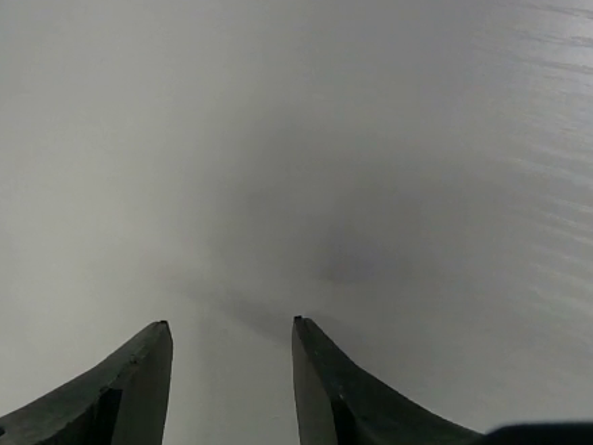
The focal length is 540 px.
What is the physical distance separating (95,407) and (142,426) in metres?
0.022

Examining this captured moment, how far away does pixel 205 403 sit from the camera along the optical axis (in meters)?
0.177

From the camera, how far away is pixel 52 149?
0.621ft

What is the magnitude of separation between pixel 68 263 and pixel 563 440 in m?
0.190

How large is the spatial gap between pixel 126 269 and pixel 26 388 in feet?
0.272

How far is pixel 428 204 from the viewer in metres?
0.142

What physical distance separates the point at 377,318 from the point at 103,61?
12.0 cm

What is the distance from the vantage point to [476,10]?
133mm

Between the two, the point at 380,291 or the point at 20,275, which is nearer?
the point at 380,291

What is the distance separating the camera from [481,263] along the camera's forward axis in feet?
0.455

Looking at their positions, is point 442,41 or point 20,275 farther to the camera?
point 20,275

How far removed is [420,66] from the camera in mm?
139

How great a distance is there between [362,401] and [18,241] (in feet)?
0.554

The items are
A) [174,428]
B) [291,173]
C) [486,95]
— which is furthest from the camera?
[174,428]

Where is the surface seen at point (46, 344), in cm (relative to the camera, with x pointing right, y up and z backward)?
(-10.1, -4.9, -20.4)

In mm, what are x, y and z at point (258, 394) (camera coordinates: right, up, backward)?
(-12, -56, -169)

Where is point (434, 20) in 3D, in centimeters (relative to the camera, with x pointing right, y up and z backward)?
(3.3, 4.9, -13.6)

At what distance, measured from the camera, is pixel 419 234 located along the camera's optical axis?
0.144 meters

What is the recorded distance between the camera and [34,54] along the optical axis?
0.187m

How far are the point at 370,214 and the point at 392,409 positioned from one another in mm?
71

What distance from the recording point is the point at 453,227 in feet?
0.461

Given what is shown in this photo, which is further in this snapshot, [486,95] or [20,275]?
[20,275]

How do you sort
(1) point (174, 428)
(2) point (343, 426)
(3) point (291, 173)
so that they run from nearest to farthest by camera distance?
(2) point (343, 426), (3) point (291, 173), (1) point (174, 428)
